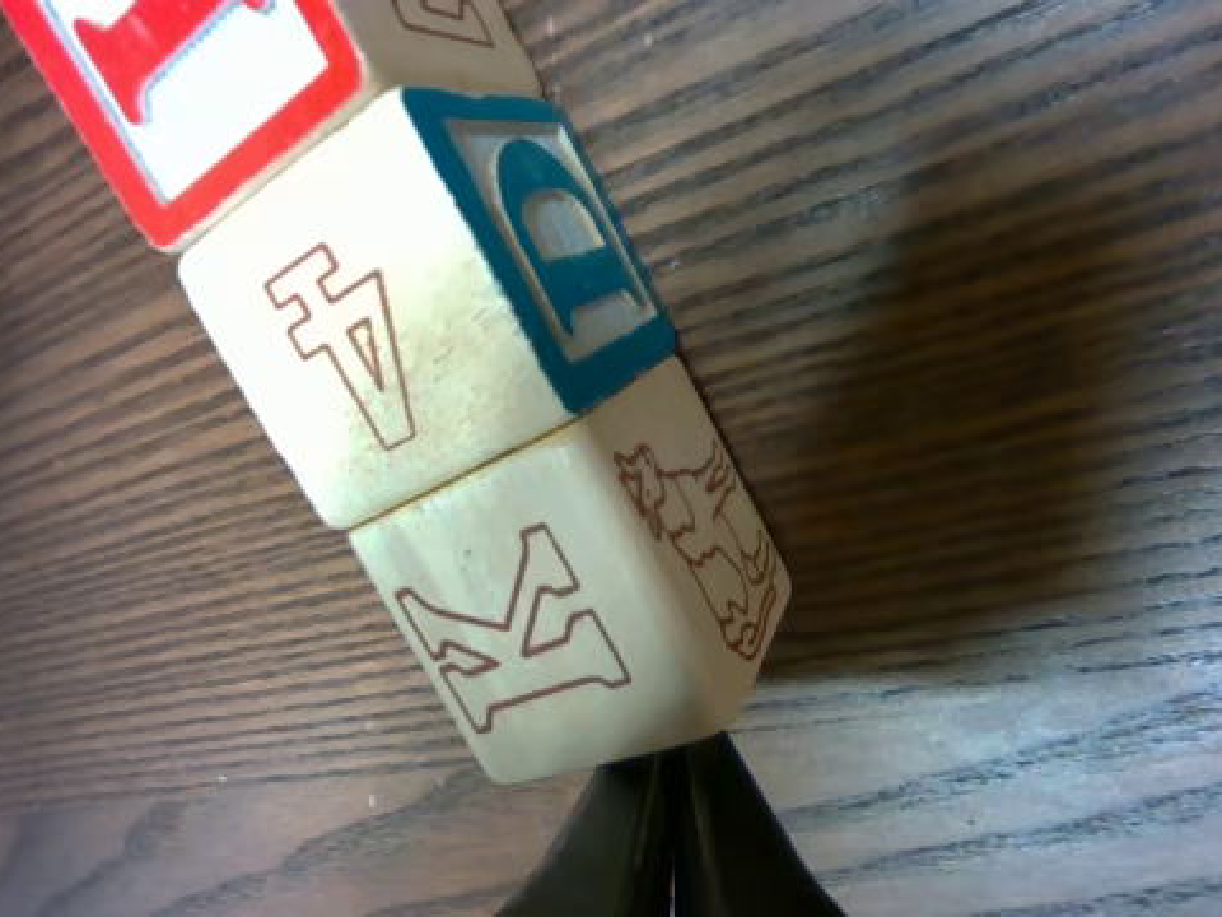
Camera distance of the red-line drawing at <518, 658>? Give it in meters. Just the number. 0.077
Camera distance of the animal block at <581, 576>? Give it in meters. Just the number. 0.072
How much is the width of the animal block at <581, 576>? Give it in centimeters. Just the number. 3.9
